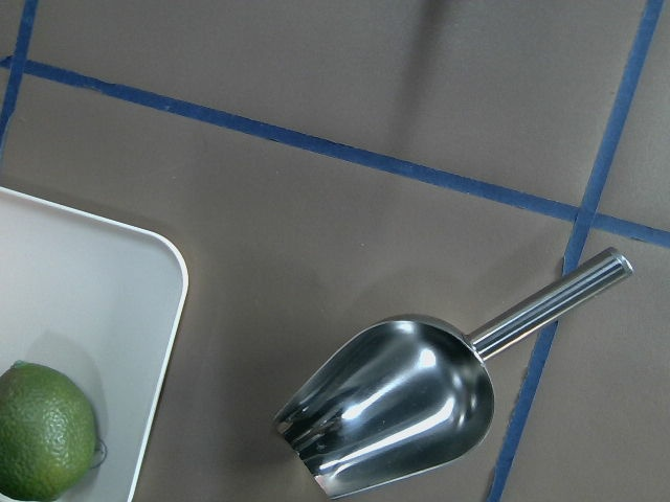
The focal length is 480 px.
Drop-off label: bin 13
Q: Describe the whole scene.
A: A shiny scoop lies on a grey-brown surface marked with crossing lines of blue tape. At the lower left, a round green fruit that looks like a lime sits on a white tray or container that is partly out of view.
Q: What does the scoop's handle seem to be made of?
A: Shiny metal, probably steel
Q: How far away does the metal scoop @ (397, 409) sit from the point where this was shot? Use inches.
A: 11.9 inches
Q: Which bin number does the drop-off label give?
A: Bin 13
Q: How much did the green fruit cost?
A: The photo doesn't show what the green fruit cost, so I can't tell.
